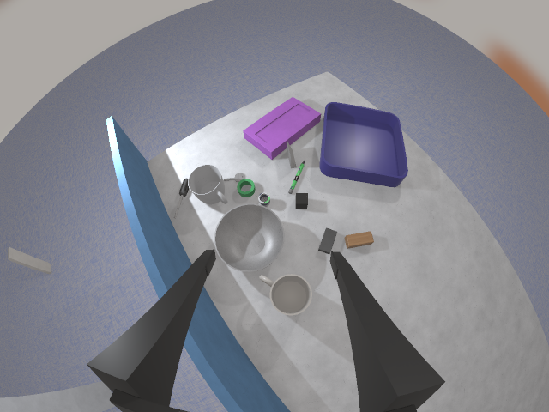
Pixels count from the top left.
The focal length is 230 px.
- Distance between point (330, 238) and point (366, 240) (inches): 3.5
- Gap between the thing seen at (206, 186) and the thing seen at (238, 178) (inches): 0.5
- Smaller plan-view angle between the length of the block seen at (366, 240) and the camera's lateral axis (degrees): 7
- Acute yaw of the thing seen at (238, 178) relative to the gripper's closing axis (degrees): 8
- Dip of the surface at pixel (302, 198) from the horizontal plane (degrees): 0
